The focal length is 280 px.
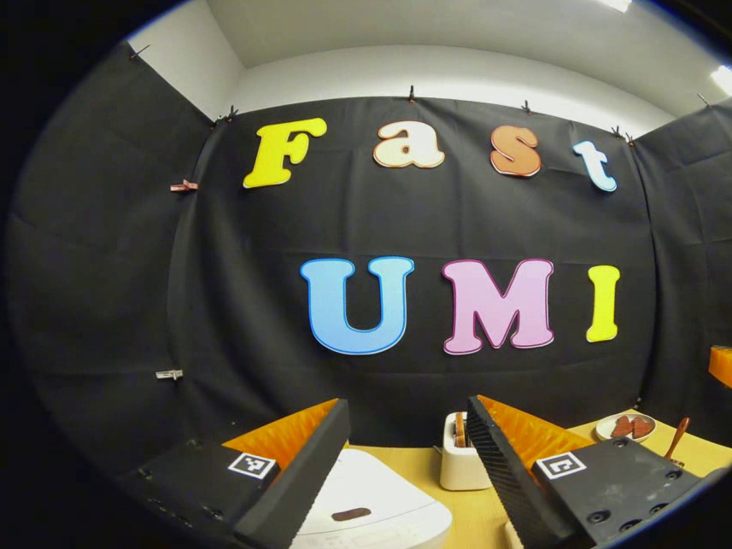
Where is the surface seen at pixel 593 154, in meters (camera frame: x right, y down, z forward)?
(0.831, -0.524, 0.664)

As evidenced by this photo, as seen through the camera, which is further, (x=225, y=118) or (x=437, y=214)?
(x=225, y=118)

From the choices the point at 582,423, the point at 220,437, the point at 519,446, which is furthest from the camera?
the point at 220,437

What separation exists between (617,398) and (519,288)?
26.55 inches

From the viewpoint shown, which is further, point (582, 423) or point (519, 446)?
point (582, 423)

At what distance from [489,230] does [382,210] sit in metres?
0.33

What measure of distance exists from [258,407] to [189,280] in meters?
0.54

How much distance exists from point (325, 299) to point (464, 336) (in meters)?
0.42

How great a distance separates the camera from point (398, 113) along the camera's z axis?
0.86 m

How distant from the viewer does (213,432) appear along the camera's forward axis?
0.73 m

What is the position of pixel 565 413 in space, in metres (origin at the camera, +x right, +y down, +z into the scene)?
(0.635, 0.535, 0.611)

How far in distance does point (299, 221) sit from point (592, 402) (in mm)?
1213

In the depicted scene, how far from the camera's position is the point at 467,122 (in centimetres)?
81.2

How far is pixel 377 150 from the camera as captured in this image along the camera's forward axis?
0.83 m

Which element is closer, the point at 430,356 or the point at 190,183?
the point at 430,356

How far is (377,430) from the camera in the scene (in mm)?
707

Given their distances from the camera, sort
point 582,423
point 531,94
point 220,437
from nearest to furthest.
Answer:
point 582,423
point 220,437
point 531,94

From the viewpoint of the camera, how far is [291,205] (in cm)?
83.1

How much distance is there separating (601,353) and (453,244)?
0.67 meters

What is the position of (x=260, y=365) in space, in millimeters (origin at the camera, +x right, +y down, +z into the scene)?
(-339, 316, 768)

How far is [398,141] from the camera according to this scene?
835 mm

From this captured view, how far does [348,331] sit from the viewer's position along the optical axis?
759 millimetres

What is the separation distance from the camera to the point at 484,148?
792mm
